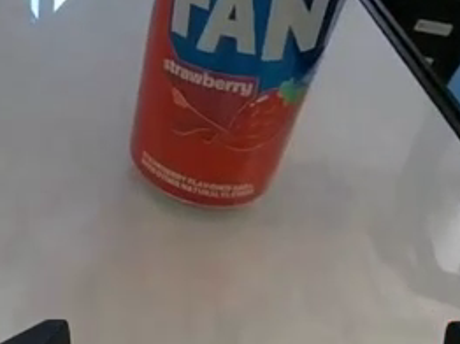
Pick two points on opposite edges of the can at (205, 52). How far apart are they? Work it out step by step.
Actual size ~ 6.2 cm
Opposite edges: (146, 42), (314, 71)
Size in the image = sqrt((314 - 146)**2 + (71 - 42)**2) = 170 px
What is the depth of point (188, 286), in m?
0.215
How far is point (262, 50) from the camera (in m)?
0.187
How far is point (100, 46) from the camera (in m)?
0.324
